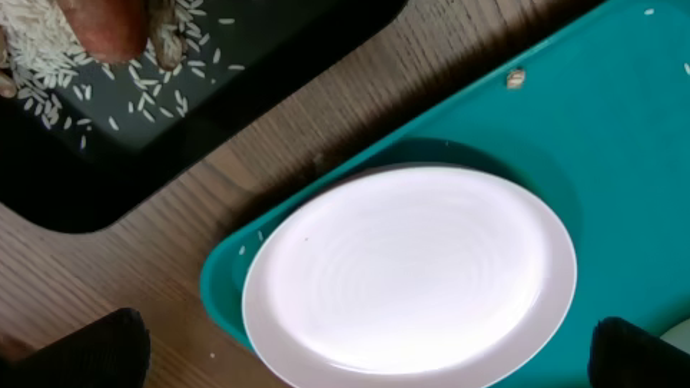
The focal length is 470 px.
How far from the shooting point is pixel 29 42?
18.9 centimetres

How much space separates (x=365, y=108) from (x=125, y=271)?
16.2cm

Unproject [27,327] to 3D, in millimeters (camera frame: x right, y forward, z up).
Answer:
(-185, 284, -78)

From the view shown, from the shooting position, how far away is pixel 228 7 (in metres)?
0.189

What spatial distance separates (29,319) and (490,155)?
27.7cm

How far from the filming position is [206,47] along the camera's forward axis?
197mm

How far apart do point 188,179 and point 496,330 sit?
0.210 metres

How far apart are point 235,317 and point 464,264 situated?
13.5cm

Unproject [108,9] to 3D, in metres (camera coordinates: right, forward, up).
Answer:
(-0.081, 0.161, 0.064)

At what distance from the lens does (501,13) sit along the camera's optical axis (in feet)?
0.655

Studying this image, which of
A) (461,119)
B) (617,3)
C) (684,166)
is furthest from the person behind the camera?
(684,166)

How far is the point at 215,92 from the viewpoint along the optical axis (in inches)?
8.15

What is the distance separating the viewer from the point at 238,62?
201 millimetres

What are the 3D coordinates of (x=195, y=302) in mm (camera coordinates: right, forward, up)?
(-88, 282, -64)

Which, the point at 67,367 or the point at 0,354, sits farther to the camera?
the point at 0,354

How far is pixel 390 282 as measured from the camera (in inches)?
10.88

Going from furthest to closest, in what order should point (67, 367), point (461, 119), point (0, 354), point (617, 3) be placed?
point (0, 354) → point (461, 119) → point (617, 3) → point (67, 367)

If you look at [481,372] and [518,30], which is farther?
[481,372]

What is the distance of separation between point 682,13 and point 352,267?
206 millimetres

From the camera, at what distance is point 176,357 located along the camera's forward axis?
0.307 metres

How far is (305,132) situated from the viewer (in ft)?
0.743

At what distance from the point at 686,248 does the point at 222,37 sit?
29.6 centimetres

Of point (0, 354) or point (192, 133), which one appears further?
point (0, 354)
